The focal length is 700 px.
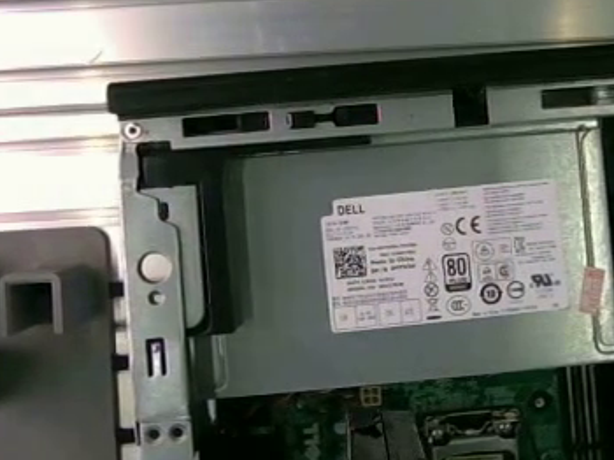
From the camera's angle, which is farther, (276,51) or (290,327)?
(276,51)

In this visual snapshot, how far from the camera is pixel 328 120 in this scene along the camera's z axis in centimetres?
21.2

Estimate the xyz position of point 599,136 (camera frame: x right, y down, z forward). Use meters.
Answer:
(0.096, -0.031, 0.221)

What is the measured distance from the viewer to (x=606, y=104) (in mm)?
210

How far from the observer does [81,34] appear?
380 mm

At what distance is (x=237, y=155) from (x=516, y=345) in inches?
4.26

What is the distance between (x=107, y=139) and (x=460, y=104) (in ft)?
0.76

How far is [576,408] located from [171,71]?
0.28 m

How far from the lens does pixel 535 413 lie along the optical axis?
365 mm

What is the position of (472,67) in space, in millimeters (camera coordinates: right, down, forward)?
(51, -50, 209)

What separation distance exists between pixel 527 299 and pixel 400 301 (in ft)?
0.13

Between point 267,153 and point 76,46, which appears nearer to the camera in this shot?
point 267,153

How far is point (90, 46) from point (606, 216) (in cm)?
28.6

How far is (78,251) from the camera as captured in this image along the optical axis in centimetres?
38.3

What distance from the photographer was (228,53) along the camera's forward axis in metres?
0.38

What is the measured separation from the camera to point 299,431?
369 millimetres

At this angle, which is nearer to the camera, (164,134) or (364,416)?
(164,134)

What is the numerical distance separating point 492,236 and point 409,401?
168 millimetres

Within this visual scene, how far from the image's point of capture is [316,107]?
0.21 m

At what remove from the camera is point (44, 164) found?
384 mm

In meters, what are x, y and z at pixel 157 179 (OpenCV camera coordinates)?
(-0.045, -0.015, 0.212)
